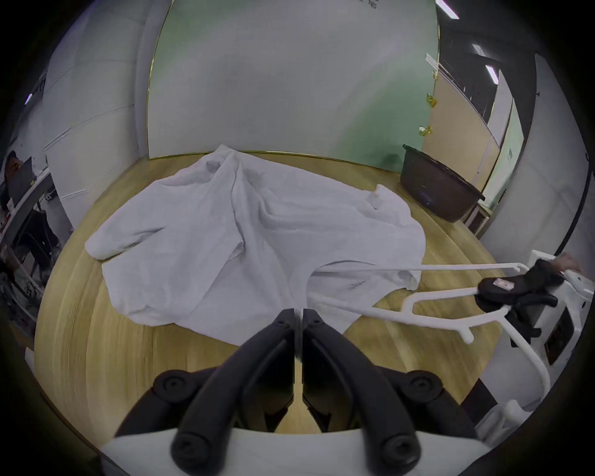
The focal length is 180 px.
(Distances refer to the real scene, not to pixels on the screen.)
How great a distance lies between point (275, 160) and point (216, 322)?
0.466 metres

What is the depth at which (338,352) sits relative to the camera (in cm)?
6.2

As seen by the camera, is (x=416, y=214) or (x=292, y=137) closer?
(x=416, y=214)

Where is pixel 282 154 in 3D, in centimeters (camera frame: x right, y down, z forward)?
(-5.0, -28.0, 54.5)

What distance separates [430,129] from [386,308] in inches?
37.67

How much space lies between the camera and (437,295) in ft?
0.728

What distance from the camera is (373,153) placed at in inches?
25.09

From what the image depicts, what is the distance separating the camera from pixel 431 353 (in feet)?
0.497

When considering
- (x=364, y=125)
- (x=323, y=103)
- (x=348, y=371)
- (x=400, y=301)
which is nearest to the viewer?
(x=348, y=371)

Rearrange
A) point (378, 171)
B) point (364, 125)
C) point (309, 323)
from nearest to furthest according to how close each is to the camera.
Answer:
point (309, 323) < point (364, 125) < point (378, 171)

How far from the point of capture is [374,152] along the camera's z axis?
636 mm

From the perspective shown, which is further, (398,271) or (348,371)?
(398,271)

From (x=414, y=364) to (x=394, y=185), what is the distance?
23.51 inches

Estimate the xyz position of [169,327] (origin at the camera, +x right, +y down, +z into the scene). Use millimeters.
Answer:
(-134, 92, 136)

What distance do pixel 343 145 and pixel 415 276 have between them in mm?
540

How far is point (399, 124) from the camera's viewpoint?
575 millimetres

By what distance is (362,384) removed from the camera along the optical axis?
4.3 cm

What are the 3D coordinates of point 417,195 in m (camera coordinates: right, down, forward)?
(0.408, -0.146, 0.501)

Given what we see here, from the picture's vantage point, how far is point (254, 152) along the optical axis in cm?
51.2

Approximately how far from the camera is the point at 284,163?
485 millimetres

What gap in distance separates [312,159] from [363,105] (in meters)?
0.300

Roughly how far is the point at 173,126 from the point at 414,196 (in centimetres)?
81.5

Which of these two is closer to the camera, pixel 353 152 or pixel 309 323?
pixel 309 323
